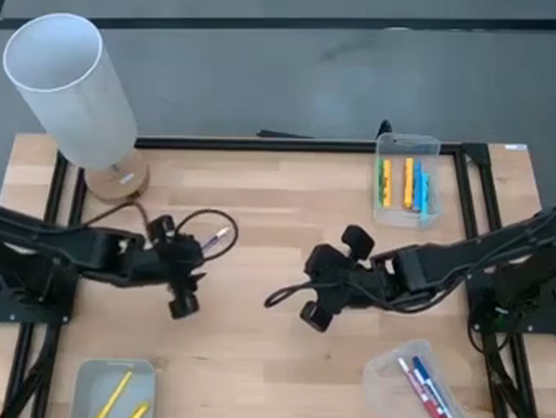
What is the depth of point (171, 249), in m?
0.780
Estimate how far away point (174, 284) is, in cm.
90.3
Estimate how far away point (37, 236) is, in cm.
72.6
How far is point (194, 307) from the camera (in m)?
0.884
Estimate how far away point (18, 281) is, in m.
0.892
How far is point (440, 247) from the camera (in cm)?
71.1
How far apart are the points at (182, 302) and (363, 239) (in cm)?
32.7
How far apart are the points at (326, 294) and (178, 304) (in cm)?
28.3
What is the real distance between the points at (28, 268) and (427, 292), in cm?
66.9
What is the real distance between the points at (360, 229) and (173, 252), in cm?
31.5
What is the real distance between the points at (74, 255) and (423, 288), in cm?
49.3
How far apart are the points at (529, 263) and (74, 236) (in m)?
0.725
